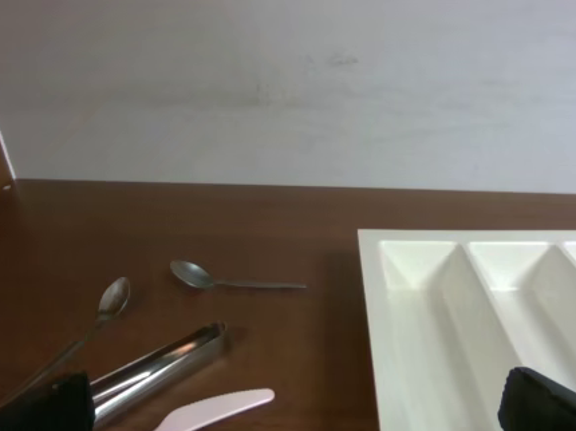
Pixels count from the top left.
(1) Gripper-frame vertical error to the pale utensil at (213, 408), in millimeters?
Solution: Down: 161 mm.
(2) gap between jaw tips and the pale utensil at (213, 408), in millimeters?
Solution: 223 mm.
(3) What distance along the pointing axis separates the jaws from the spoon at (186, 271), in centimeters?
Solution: 29.5 cm.
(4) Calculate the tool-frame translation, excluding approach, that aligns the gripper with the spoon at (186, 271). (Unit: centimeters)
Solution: Left: 11.0 cm, down: 14.0 cm.
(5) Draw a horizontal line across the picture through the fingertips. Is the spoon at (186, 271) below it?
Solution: No.
